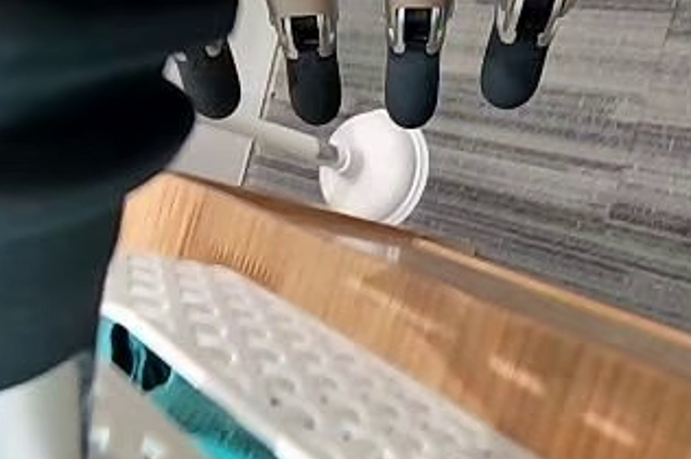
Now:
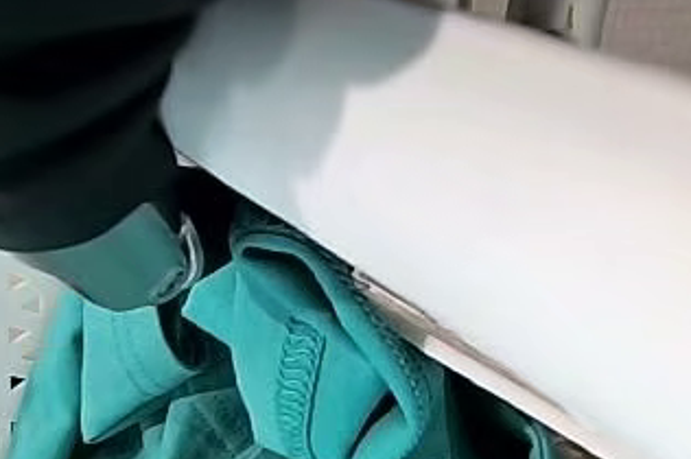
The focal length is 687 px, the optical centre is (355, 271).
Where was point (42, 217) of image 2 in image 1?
on the gripper
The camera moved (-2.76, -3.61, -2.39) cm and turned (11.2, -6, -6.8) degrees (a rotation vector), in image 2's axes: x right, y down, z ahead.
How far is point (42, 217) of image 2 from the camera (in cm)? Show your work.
In image 1: it moves with the camera, so can't triangulate
Estimated depth ≈ 6.7 cm
